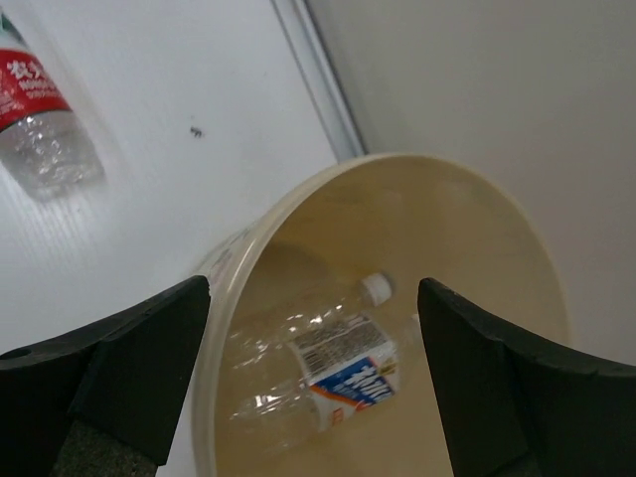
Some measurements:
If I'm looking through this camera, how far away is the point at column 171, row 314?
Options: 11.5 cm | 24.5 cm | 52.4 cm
11.5 cm

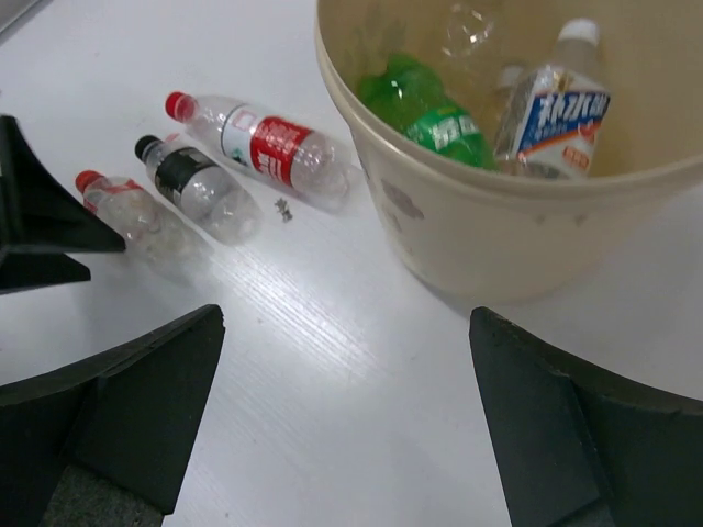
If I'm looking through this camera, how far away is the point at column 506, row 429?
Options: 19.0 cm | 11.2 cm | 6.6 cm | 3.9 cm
11.2 cm

